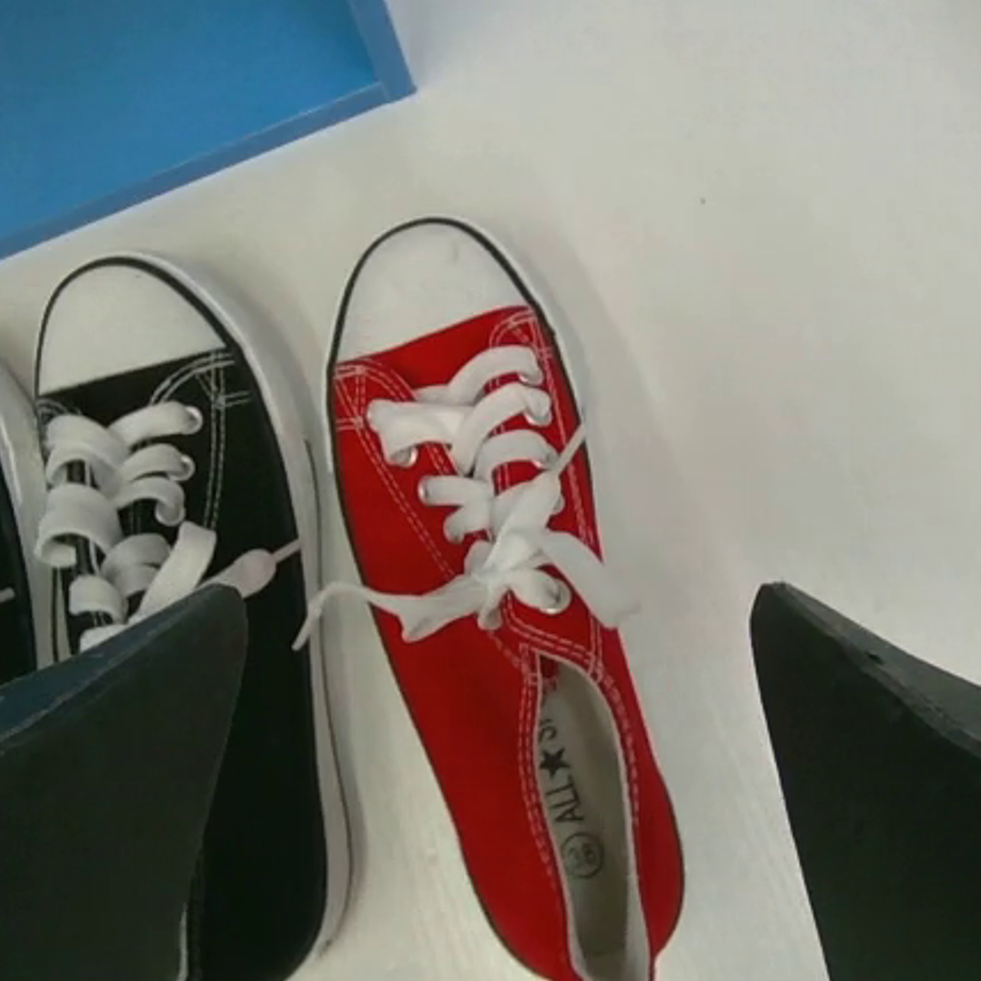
1. Is the list [the red shoe at pixel 456,391, the outer black shoe at pixel 168,403] already sorted by image x from smallest to largest, with x growing rightward?
No
2. If the red shoe at pixel 456,391 were nudged slightly to the left in the image, would the gap between it and the outer black shoe at pixel 168,403 in the photo shrink?
Yes
